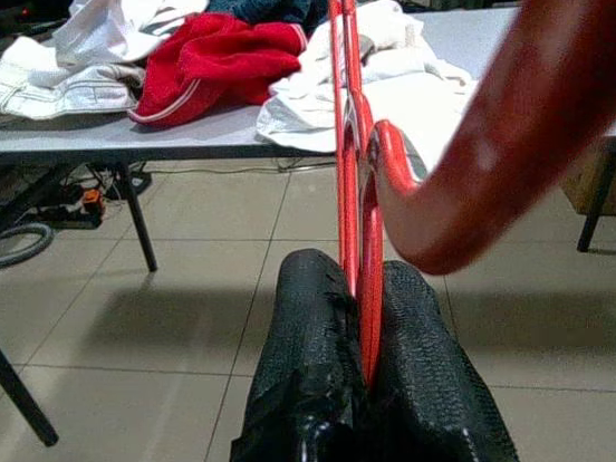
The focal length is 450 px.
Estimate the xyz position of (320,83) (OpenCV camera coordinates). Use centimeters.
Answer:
(1.6, -18.4, 56.2)

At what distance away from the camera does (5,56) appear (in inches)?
21.73

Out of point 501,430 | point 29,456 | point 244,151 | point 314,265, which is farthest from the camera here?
point 29,456

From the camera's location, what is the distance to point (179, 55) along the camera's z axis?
540 mm

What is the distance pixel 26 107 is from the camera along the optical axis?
0.506 meters

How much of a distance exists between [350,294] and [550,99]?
44mm

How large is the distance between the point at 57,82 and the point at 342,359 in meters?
0.571

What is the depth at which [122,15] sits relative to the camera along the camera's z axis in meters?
0.545

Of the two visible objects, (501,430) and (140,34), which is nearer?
(501,430)

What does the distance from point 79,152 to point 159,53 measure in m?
0.163

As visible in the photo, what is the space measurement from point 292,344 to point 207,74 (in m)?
0.477

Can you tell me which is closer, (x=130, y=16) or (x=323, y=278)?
(x=323, y=278)

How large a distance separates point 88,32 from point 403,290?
0.573 meters

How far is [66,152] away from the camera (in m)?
0.469

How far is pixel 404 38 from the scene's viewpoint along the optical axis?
0.597m

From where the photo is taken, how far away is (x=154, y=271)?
1.429 metres

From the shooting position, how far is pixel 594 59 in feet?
0.133

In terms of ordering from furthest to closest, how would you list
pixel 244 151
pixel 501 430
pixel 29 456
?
1. pixel 29 456
2. pixel 244 151
3. pixel 501 430

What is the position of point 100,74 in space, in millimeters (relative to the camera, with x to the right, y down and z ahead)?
(-240, -182, 527)

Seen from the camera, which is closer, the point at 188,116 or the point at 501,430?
the point at 501,430

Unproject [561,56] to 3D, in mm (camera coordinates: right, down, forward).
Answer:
(24, -16, 42)

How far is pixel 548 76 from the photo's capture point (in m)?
0.042

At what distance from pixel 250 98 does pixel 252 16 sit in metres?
0.163
